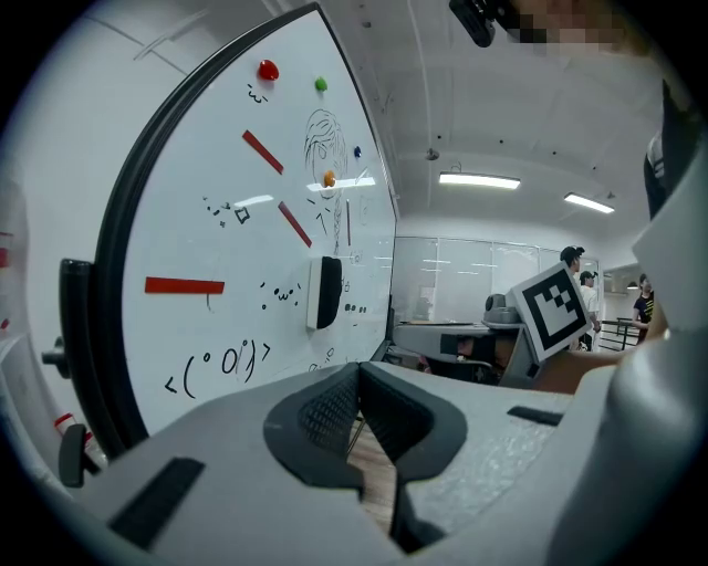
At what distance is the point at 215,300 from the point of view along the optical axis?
11.8cm

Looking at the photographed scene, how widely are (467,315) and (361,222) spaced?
315.0 cm

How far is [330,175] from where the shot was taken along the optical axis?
25.7cm

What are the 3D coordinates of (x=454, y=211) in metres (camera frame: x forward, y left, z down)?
(2.924, -1.981, -1.408)

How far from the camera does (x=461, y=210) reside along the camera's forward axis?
2.878 meters

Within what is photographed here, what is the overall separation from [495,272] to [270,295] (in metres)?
3.700

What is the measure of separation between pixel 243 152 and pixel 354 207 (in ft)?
1.000

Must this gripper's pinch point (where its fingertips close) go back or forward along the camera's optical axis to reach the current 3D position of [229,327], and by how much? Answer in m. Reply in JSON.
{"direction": "forward", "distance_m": 0.022}

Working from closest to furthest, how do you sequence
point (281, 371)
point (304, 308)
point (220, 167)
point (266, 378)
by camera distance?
point (220, 167) < point (266, 378) < point (281, 371) < point (304, 308)

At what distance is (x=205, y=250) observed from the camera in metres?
0.106

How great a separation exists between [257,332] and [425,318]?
10.305 feet

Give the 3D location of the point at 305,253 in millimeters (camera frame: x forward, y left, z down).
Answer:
(238, 73, -41)

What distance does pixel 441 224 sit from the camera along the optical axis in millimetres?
2983

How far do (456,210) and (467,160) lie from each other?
3.250ft

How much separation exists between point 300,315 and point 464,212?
3.751m

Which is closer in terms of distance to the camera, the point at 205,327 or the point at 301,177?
the point at 205,327

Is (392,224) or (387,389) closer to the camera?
(387,389)

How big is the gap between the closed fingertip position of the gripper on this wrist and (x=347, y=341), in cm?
34.7

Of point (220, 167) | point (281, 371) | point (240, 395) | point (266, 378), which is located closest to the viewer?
point (240, 395)

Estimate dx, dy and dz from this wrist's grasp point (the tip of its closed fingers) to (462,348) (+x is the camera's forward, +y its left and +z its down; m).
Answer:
(0.022, -0.091, 0.008)

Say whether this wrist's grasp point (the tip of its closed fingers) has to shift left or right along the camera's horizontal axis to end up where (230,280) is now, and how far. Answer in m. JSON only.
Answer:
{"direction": "left", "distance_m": 0.121}

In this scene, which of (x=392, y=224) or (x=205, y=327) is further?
(x=392, y=224)

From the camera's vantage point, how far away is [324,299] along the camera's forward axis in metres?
0.245

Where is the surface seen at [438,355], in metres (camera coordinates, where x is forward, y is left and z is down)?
(0.135, -0.076, 0.067)

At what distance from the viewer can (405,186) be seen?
116.96 inches

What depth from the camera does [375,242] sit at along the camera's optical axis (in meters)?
0.641

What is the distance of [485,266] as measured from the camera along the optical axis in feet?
8.855
